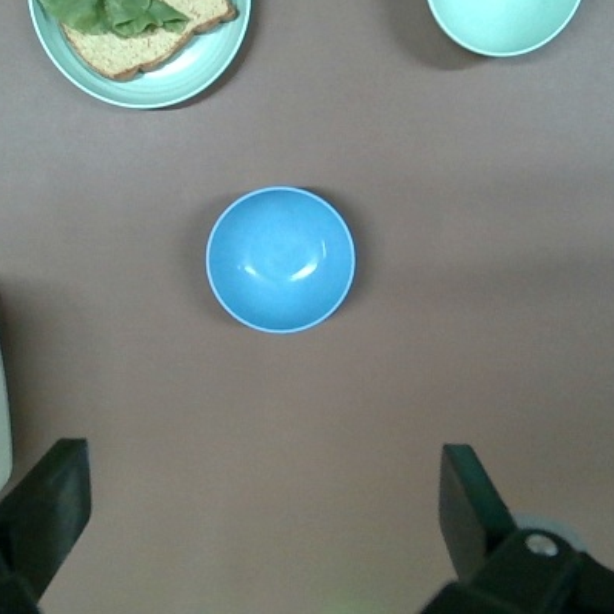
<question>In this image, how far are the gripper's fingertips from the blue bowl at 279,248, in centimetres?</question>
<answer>I'd put it at 42.3 cm.</answer>
